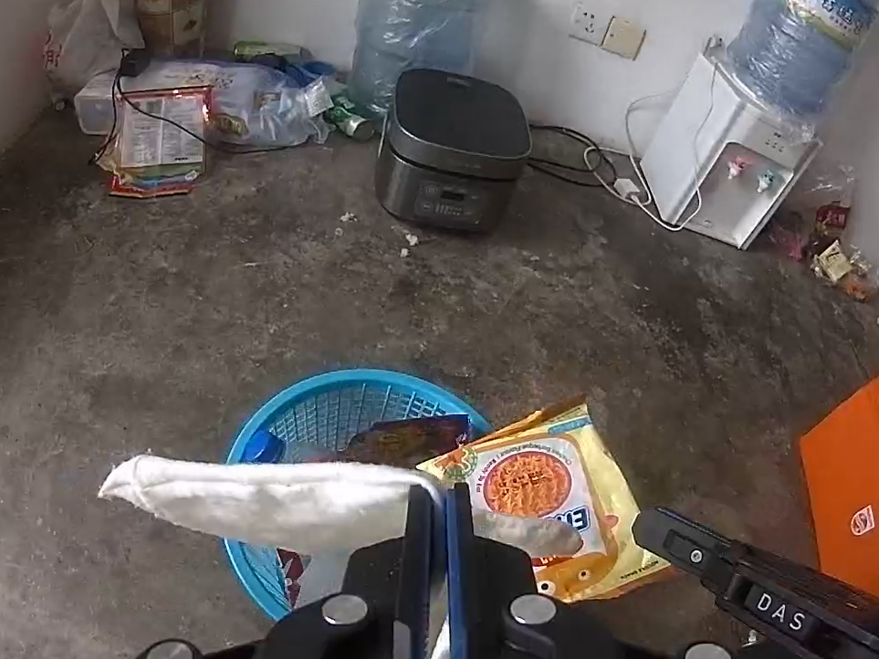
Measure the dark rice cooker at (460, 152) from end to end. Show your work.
Real size ≈ 23.1 cm
Endpoints: (382, 138), (524, 165)
Size in the image = √((524 - 382)² + (165 - 138)²) = 145 px
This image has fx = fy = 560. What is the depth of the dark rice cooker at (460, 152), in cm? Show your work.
Depth = focal length × real size / size in the image = 560 × 23.1 / 145 = 89.2 cm
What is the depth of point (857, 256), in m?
1.329
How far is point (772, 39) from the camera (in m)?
0.851
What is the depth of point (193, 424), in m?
0.664
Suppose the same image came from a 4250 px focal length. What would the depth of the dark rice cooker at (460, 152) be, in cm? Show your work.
Depth = focal length × real size / size in the image = 4250 × 23.1 / 145 = 677.1 cm
